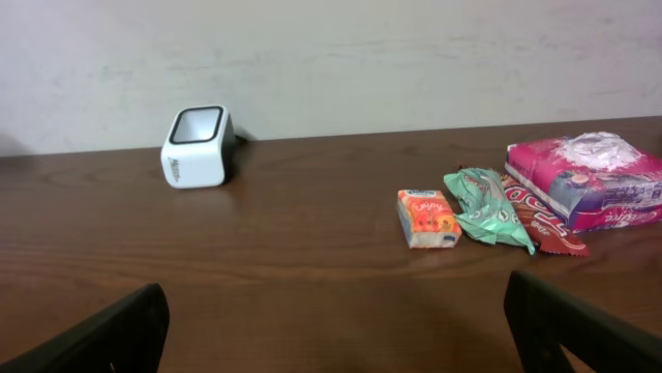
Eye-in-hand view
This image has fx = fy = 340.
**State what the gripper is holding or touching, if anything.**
Nothing

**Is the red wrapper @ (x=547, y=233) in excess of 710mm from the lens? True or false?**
false

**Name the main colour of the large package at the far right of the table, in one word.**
Pink

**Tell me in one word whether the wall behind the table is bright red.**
White

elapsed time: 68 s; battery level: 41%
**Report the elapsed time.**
The elapsed time is 68 seconds.

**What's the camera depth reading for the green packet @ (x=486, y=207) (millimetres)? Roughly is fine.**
~347mm

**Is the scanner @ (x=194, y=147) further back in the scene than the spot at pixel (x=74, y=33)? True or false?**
false

